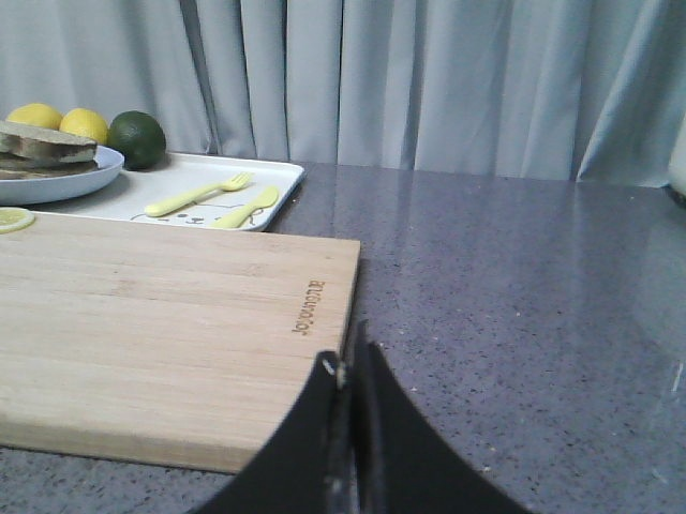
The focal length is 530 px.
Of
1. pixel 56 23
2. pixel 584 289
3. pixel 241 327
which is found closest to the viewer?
pixel 241 327

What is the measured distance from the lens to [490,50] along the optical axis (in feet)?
2.312

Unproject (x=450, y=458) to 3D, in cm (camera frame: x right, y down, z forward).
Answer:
(1.5, 2.9, 7.2)

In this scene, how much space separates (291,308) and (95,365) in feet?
0.360

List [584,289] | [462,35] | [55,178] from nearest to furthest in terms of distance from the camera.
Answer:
[584,289], [55,178], [462,35]

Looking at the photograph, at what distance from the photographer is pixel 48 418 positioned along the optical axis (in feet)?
0.732

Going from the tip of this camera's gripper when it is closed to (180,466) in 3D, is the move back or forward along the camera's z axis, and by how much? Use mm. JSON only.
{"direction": "forward", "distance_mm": 104}

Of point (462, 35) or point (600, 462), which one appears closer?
point (600, 462)

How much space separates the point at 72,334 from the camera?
28.1 centimetres

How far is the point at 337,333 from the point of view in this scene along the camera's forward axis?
29.6 centimetres

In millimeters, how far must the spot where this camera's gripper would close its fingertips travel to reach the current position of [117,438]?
148

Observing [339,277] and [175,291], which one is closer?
[175,291]

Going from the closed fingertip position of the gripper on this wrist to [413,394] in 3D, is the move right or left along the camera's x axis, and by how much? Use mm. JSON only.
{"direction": "right", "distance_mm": 35}

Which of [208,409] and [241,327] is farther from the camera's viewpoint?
[241,327]

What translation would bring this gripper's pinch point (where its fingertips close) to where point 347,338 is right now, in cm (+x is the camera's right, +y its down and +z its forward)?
(0.2, 2.5, 20.4)

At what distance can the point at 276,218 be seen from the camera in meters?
0.529

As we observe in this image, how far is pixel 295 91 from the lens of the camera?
2.461 feet

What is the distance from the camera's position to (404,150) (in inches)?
30.26

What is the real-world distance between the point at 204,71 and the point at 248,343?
57.5 cm

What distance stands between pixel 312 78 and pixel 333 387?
0.695 m

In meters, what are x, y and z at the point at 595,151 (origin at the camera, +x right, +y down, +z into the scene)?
(0.348, -0.127, 0.725)

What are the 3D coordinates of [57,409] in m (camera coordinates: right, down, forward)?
(-0.121, 0.071, 0.228)

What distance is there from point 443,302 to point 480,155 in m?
0.434

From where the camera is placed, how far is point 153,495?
8.19 inches

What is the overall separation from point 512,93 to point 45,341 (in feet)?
2.107

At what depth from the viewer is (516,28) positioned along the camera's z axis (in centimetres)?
69.6

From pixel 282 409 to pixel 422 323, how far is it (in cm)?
13.9
